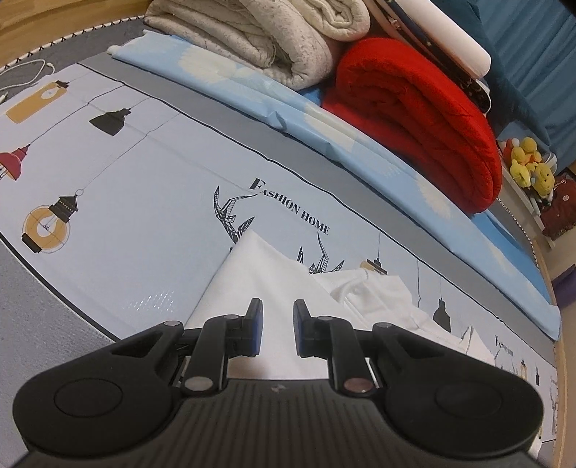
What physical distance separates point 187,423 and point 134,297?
213mm

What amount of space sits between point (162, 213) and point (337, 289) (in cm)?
22.0

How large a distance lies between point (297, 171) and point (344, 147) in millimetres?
134

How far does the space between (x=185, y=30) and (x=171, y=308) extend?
677 millimetres

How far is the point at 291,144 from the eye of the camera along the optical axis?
461mm

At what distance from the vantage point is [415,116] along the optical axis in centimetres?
53.6

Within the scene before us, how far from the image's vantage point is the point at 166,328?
0.087 meters

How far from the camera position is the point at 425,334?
0.354 meters

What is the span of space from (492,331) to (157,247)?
2.169ft

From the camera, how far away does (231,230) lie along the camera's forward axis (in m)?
0.308

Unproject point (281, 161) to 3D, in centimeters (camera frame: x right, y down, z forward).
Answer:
(-0.9, -11.6, 42.2)

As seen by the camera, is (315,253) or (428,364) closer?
(428,364)

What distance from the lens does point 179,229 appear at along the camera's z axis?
0.279 m

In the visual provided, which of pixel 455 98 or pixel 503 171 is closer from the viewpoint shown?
pixel 455 98

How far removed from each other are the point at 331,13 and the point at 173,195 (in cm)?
54.8

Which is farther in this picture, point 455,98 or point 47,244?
point 455,98

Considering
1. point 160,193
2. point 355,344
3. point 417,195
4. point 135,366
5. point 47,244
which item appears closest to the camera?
point 135,366

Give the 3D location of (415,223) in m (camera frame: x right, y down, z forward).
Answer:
(0.259, -0.022, 0.513)

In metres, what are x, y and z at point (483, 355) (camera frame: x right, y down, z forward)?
(0.393, 0.239, 0.397)

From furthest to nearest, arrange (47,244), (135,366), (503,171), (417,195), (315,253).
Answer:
(503,171), (417,195), (315,253), (47,244), (135,366)

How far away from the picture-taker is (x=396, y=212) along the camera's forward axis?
0.500m

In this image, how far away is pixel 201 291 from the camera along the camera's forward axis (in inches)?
10.00

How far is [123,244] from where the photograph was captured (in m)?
0.239
